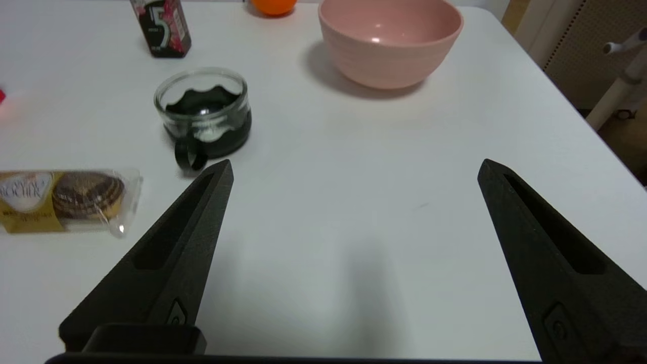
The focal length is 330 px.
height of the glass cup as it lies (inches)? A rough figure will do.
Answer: 2
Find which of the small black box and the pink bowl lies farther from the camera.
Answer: small black box
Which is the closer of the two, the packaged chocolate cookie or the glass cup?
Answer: packaged chocolate cookie
